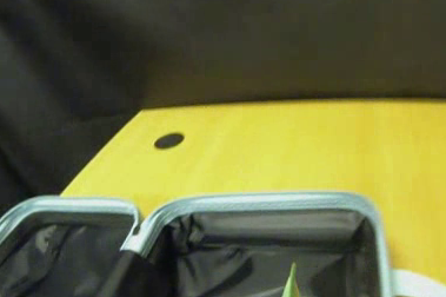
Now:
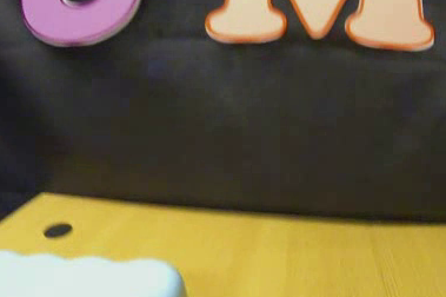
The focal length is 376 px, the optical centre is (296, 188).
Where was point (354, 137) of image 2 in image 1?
out of view
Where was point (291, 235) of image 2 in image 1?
[408, 121]
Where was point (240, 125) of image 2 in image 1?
[347, 17]
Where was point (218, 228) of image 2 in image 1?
[334, 120]
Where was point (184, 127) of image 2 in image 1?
[289, 25]
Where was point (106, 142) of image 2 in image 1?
[207, 49]
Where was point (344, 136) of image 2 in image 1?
out of view
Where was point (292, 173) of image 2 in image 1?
[402, 62]
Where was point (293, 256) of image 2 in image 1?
[415, 140]
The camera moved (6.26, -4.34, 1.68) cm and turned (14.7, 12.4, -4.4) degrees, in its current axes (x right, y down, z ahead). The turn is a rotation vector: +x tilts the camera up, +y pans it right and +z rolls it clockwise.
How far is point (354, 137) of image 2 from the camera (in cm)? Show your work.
Same point in image 1: out of view, so can't triangulate
Depth by eye ≈ 59.4 cm
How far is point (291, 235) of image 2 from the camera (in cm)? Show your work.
Same point in image 1: (408, 121)
Lens distortion: too large to triangulate
Depth by eye ≈ 61.2 cm
